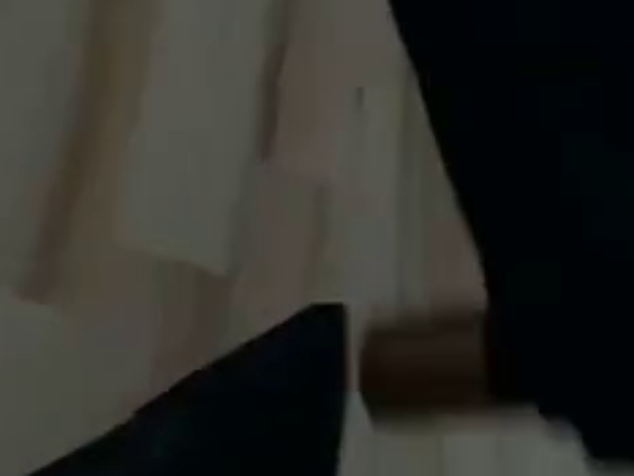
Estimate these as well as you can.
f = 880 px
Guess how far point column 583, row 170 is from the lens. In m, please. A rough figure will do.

0.09

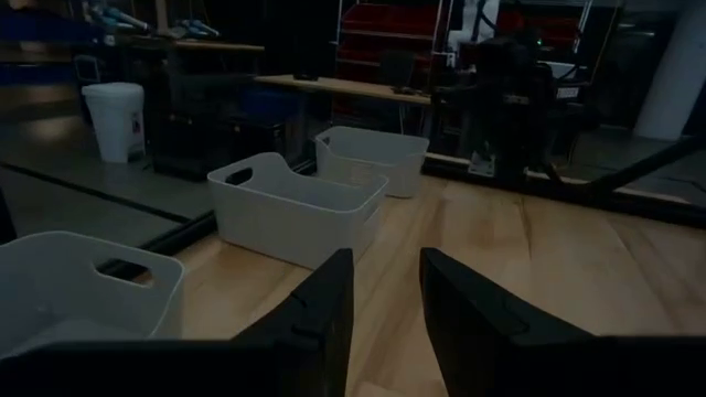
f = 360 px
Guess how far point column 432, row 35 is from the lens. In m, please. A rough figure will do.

3.42

